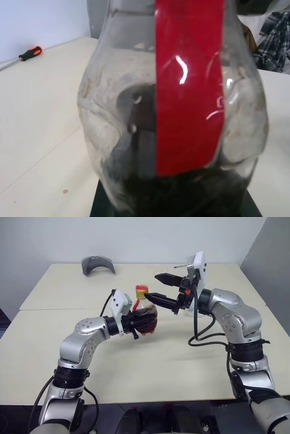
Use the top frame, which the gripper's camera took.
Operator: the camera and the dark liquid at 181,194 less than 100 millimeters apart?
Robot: yes
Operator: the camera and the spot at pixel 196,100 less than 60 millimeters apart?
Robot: no
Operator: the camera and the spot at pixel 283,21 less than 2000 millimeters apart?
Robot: yes
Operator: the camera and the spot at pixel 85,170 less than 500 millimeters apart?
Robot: yes
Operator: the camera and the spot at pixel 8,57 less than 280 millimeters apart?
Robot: no
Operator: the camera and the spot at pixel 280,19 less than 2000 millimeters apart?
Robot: yes
